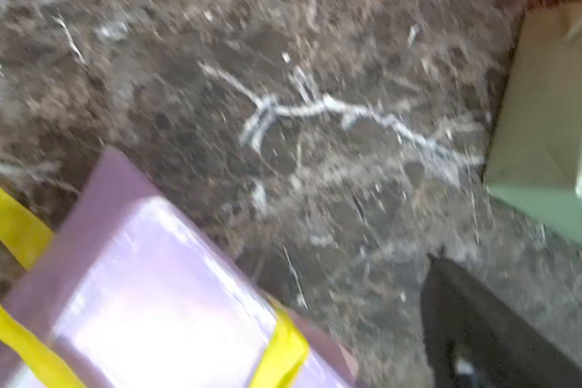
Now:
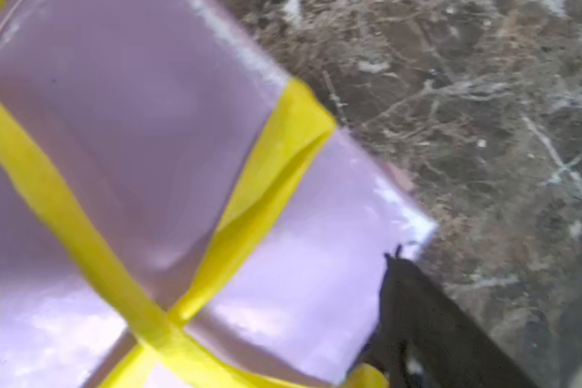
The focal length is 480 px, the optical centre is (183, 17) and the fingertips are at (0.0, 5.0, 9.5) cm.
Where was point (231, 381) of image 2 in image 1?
out of view
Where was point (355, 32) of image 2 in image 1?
[307, 212]
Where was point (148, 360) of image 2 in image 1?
out of view
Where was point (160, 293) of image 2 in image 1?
out of view
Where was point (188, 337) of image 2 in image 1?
out of view
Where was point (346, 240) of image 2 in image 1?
out of view
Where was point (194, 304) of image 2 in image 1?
out of view
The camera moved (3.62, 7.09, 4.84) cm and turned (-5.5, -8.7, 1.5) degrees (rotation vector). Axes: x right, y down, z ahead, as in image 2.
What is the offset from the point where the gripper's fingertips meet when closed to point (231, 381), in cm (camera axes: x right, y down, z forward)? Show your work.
In image 1: out of view, so can't triangulate
Depth by eye ≈ 11.5 cm
Right of the camera ≈ 1.2 cm
Down from the camera ≈ 8.2 cm
Offset = (right, down, depth) − fingertips = (1.2, 8.2, 11.5) − (0.0, 5.0, 9.5) = (1.2, 3.2, 2.0) cm
Would closing now pinch that exact spot? no
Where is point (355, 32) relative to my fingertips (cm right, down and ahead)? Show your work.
In image 1: (307, 212)
Lens distortion: small, but non-square pixels can throw off triangulation
Depth by eye ≈ 22.5 cm
Right of the camera = (x − centre x) × depth ÷ focal length = (355 − 183) × 22.5 ÷ 480 = 8.1 cm
Down from the camera = (y − centre y) × depth ÷ focal length = (32 − 17) × 22.5 ÷ 480 = 0.7 cm
Offset = (right, down, depth) − fingertips = (8.1, 0.7, 22.5) − (0.0, 5.0, 9.5) = (8.1, -4.3, 13.0) cm
Would closing now pinch that exact spot? no
